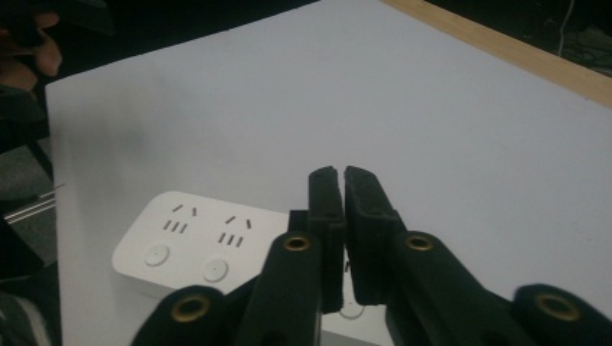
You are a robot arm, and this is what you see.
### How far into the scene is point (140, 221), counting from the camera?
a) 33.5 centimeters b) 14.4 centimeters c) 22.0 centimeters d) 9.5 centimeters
c)

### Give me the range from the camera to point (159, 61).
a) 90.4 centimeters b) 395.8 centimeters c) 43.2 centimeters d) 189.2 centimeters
c)

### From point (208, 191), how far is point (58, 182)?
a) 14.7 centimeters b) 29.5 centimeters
a)

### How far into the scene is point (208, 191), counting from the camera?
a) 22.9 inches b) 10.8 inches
b)

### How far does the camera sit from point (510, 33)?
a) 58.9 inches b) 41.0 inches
a)

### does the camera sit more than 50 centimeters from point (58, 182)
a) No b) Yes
a)

